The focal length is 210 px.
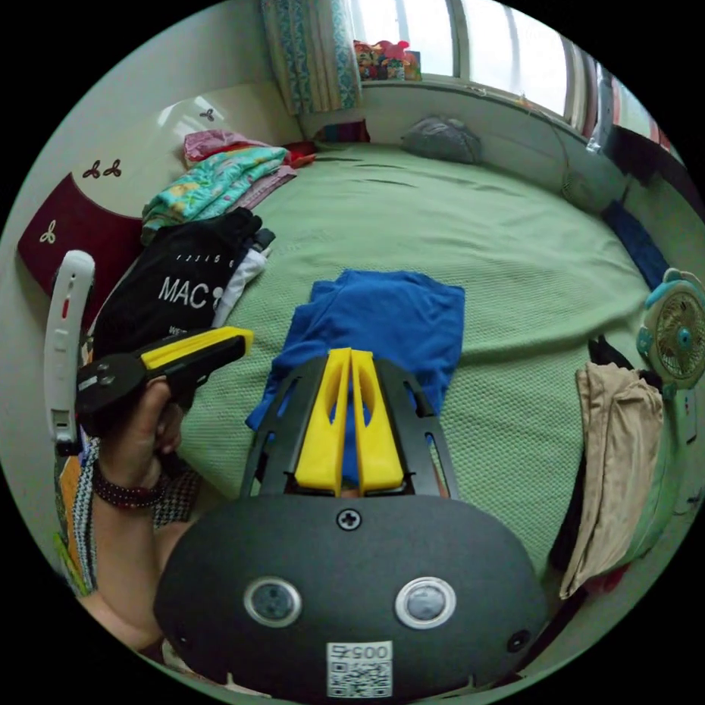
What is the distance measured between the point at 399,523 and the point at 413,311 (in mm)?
299

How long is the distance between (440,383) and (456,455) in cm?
10.0

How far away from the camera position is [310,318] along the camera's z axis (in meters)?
0.315

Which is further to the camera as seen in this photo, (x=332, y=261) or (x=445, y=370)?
(x=332, y=261)

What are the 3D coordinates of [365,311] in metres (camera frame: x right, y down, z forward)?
(0.020, -0.061, 0.314)

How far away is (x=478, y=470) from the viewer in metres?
0.223

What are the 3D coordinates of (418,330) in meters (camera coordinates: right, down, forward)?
(0.094, -0.032, 0.295)

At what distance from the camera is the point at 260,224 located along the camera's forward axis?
0.405 meters

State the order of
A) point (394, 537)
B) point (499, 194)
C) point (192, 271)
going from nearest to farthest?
point (394, 537), point (192, 271), point (499, 194)

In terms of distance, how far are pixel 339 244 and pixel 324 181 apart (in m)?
0.510

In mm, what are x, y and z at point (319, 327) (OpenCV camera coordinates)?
(-48, -36, 305)

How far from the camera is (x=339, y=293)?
0.327m

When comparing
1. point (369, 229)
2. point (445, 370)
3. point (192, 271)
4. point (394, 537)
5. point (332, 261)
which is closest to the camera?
point (394, 537)

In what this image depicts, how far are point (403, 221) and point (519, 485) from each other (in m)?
0.584

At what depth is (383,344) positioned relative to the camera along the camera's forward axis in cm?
29.0

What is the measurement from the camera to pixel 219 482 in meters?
0.282

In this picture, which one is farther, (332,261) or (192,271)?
(332,261)

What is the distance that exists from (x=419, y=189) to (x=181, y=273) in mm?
727

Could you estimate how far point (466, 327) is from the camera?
317mm

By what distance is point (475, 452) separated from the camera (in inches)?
9.29

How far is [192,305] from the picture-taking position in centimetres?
30.1

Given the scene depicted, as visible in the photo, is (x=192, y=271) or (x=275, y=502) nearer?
(x=275, y=502)

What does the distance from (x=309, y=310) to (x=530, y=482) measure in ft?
1.374
